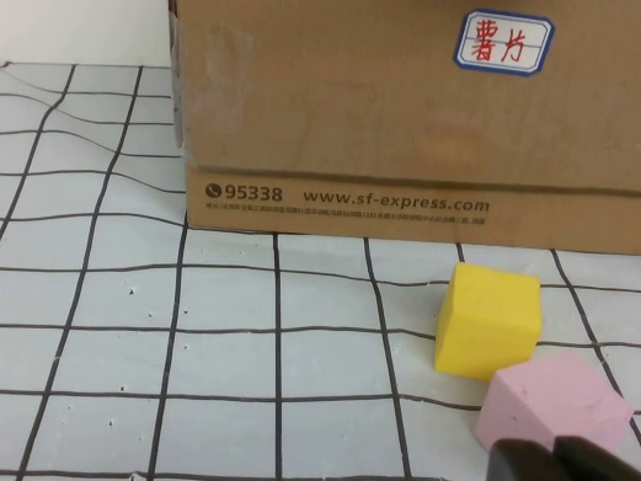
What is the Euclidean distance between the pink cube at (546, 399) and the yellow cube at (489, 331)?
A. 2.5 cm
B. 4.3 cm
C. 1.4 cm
B. 4.3 cm

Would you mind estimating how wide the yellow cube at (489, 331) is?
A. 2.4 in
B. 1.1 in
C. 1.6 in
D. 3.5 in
C. 1.6 in

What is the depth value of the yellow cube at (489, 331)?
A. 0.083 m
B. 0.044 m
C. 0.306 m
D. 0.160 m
C. 0.306 m

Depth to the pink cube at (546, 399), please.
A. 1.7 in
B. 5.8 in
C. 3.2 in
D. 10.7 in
D. 10.7 in

